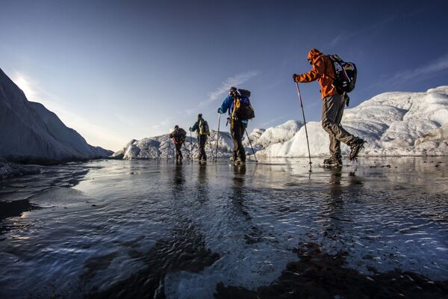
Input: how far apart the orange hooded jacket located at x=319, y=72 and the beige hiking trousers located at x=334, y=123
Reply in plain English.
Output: 0.78 m or so.
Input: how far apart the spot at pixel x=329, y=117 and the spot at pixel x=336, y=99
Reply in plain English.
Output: 0.28 m or so.
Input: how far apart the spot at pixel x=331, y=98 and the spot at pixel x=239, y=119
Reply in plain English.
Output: 1.85 m or so.
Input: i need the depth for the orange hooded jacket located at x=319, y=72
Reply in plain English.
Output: Depth: 3.88 m.
